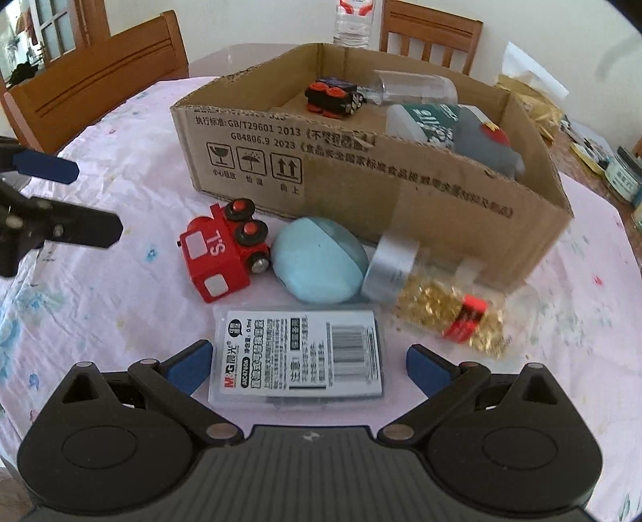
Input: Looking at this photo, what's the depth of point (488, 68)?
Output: About 81.9 cm from the camera.
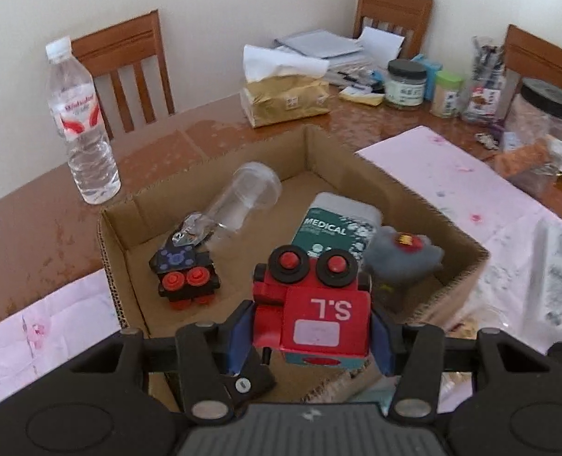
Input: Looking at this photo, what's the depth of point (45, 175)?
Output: About 49.0 cm from the camera.
